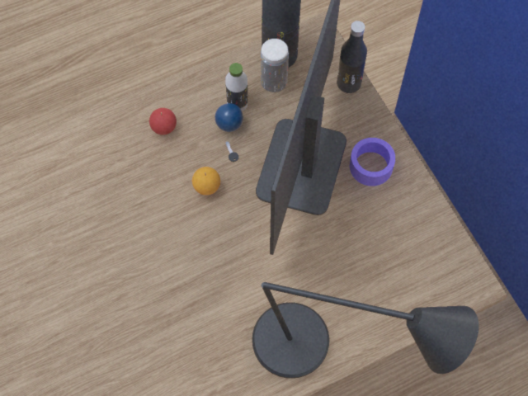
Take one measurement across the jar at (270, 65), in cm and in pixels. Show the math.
True size ≈ 6.1 cm
Opposite edges: (261, 65), (287, 65)
Size in pixels = 287 - 261 = 26 px
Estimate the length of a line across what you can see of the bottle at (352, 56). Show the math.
True size ≈ 5.8 cm
Opposite edges: (340, 55), (365, 58)
Size in pixels = sqrt((365 - 340)^2 + (58 - 55)^2) = 25 px
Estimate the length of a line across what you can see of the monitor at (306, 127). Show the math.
True size ≈ 16.1 cm
Opposite edges: (281, 119), (346, 140)
Size in pixels = sqrt((346 - 281)^2 + (140 - 119)^2) = 68 px
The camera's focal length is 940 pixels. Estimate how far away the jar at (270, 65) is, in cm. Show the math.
Distance = focal length * true size / size in pixels = 940 * 6.1 / 26 = 220.5 cm
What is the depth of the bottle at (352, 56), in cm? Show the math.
Distance = focal length * true size / size in pixels = 940 * 5.8 / 25 = 218.1 cm
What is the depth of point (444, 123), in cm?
277.7
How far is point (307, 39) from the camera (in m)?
2.32
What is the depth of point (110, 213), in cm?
212.3
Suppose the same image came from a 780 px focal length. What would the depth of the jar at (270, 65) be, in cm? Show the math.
Distance = focal length * true size / size in pixels = 780 * 6.1 / 26 = 183.0 cm
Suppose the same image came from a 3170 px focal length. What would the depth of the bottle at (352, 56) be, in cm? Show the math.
Distance = focal length * true size / size in pixels = 3170 * 5.8 / 25 = 735.4 cm
